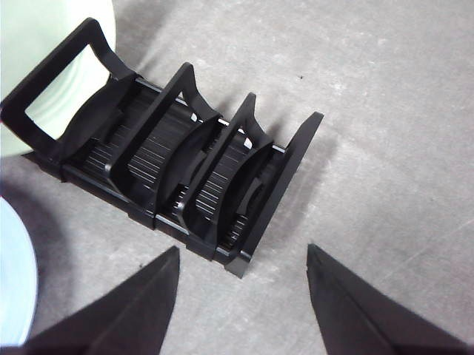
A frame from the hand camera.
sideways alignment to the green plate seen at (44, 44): Left 19.0 centimeters.
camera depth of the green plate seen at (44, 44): 31.9 centimeters.
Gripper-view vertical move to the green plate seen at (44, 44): Up.
